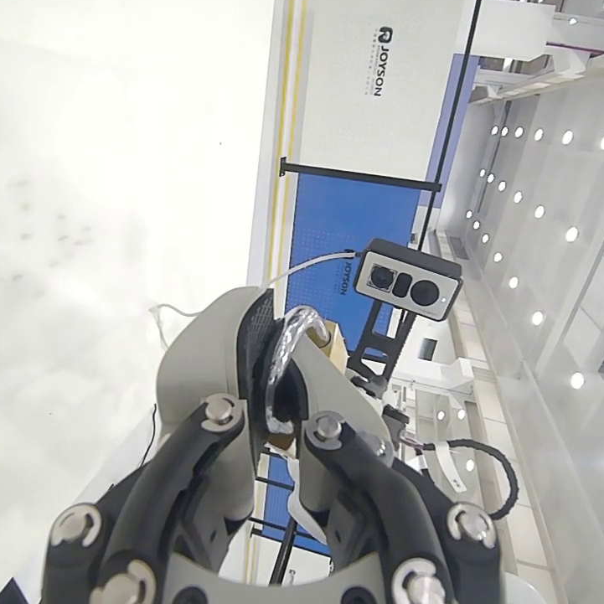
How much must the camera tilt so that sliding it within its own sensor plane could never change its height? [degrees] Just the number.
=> 82
